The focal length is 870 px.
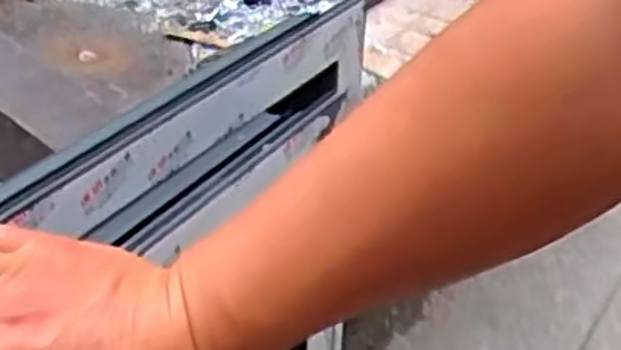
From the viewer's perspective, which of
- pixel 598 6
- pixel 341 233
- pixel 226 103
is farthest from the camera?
pixel 226 103

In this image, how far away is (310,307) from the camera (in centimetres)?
39.3

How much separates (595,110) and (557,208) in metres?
0.049

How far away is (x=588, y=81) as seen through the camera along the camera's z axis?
0.337 meters

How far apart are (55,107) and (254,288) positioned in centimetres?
41.3

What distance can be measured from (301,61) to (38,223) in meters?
0.264

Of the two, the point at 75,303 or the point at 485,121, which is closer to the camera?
the point at 485,121

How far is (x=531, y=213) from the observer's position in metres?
0.370

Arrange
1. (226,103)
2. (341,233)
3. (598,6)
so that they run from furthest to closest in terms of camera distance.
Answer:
(226,103) > (341,233) > (598,6)

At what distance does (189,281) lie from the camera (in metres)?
0.411

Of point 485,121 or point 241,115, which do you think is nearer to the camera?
point 485,121

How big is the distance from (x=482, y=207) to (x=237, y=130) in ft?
0.945

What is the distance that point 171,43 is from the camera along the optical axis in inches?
40.30

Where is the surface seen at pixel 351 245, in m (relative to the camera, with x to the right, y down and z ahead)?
(0.016, 0.029, 0.376)

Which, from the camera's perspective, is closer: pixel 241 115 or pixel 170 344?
pixel 170 344

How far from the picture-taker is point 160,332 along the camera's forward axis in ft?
1.331

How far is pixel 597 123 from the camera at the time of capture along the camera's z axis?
345mm

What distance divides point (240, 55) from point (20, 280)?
1.088ft

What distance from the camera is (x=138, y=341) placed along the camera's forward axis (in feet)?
1.312

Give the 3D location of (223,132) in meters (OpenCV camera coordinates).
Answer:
(-0.062, -0.030, 0.615)

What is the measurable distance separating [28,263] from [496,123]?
0.718 ft

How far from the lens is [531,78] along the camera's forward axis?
13.33 inches

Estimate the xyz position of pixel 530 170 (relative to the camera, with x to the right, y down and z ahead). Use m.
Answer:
(0.085, -0.003, 0.356)
